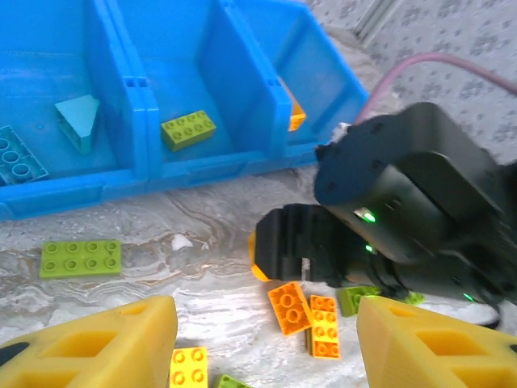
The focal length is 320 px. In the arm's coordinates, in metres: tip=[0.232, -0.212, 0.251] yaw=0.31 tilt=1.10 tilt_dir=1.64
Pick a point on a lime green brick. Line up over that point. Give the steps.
Lime green brick: at (65, 259)
Spot straight below the gripper: (152, 376)
Error right in the picture: about -0.093 m
Error up in the picture: about 0.087 m
Picture right, in the arm's axes = (cos(yaw), sin(yaw)) = (cos(0.31), sin(0.31)) = (0.952, 0.305)
Picture up, in the arm's axes = (-sin(yaw), cos(yaw)) = (-0.305, 0.952)
Move = error right * picture right + error up * picture up = -0.093 * (0.952, 0.305) + 0.087 * (-0.305, 0.952) = (-0.115, 0.054) m
Goal = tip + move = (0.232, -0.212) + (-0.115, 0.054) = (0.117, -0.158) m
Distance to move = sqrt((-0.115)^2 + 0.054^2) = 0.127 m
Already lined up (within 0.02 m)? 0.127 >= 0.02, so no
